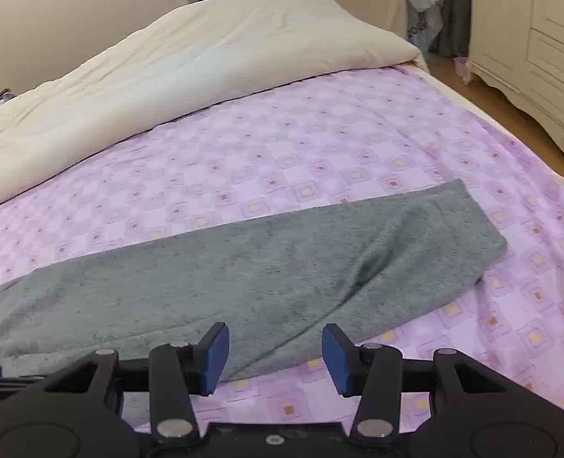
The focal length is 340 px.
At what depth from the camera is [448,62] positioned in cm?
200.6

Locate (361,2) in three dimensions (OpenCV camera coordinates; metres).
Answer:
(0.511, -1.472, 1.793)

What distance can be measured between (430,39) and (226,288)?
99.12 inches

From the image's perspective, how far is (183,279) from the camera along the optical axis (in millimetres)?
368

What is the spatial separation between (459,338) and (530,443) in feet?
0.851

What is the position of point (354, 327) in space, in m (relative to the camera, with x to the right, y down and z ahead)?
(0.063, 0.084, 0.282)

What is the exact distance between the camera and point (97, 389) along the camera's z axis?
0.063 metres

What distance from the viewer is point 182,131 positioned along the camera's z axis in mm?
651

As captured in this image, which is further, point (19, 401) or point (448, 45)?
point (448, 45)

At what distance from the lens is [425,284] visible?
303mm

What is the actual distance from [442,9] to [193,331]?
2.625 m

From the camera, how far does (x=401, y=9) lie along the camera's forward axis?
1.756 metres

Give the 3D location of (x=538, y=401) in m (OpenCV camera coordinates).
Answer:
(0.058, 0.037, 0.053)

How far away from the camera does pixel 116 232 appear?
0.468m

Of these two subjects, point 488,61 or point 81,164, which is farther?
point 488,61

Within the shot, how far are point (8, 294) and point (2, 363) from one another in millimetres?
141

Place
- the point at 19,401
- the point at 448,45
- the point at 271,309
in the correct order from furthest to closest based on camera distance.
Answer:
the point at 448,45 > the point at 271,309 > the point at 19,401

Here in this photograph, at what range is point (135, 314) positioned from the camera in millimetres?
344

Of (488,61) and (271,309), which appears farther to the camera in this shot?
(488,61)

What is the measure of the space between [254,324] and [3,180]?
0.813m

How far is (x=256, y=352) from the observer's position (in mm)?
278

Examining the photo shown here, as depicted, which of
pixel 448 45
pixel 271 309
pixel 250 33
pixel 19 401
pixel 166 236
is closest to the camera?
pixel 19 401

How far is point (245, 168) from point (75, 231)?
1.004 feet
